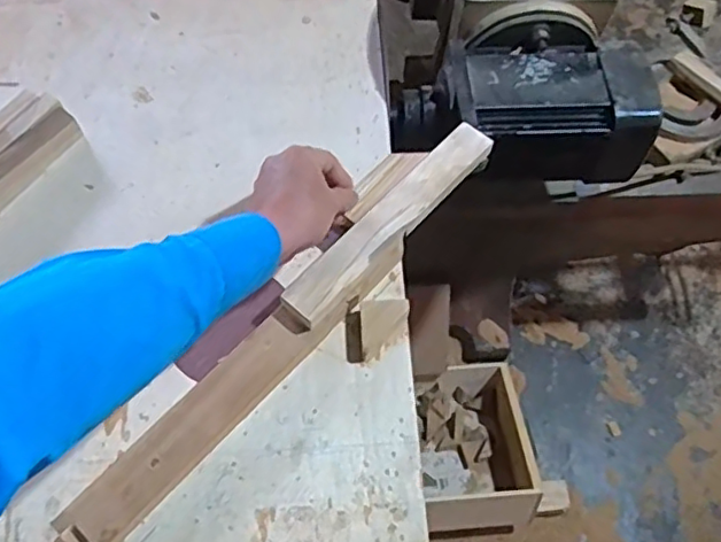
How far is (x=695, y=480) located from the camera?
1.442 metres

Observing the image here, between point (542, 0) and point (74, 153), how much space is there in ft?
1.952

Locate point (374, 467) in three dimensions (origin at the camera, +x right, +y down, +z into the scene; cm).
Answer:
(1.2, 16.9, 57.6)

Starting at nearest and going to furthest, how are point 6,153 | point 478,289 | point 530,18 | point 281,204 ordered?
point 281,204
point 6,153
point 530,18
point 478,289

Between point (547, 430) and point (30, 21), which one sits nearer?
point (30, 21)

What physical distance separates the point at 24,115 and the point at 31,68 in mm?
100

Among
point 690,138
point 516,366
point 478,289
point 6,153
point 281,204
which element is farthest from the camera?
point 516,366

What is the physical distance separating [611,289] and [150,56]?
1228mm

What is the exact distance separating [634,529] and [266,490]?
43.70 inches

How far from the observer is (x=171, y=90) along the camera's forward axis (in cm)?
75.5

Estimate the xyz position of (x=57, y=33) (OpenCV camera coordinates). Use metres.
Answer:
(-0.349, -0.274, 0.778)

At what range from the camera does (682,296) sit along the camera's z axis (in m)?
1.636

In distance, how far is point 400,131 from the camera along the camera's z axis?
2.824 ft

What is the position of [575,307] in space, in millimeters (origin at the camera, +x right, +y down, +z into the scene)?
(515, 86, 1610)

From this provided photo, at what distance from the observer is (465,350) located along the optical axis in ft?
4.717

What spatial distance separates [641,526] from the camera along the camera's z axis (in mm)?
1400

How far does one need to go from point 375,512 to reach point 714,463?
1189 millimetres

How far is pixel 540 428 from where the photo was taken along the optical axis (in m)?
1.502

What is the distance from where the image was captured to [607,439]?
1488 mm

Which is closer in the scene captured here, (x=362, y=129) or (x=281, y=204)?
(x=281, y=204)

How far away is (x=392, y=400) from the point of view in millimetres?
602

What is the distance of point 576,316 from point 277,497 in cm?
119.8

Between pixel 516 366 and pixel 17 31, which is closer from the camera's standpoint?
pixel 17 31
